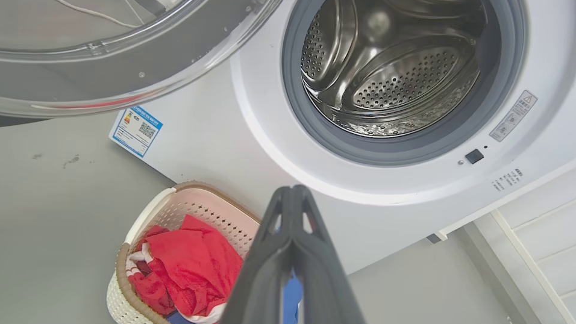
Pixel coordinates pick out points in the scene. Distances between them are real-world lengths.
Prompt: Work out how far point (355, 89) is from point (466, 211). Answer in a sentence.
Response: The direct distance between point (355, 89) and point (466, 211) works out to 46.5 cm.

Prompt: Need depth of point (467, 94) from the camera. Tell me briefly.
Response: The depth at point (467, 94) is 45.9 cm.

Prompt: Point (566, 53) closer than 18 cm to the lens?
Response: no

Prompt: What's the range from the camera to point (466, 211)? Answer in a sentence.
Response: The estimated depth of point (466, 211) from the camera is 52.3 cm.

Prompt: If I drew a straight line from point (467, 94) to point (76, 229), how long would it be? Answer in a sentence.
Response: The actual distance between point (467, 94) and point (76, 229) is close to 67.3 cm.

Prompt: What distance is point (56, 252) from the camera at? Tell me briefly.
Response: The depth at point (56, 252) is 45.7 cm.

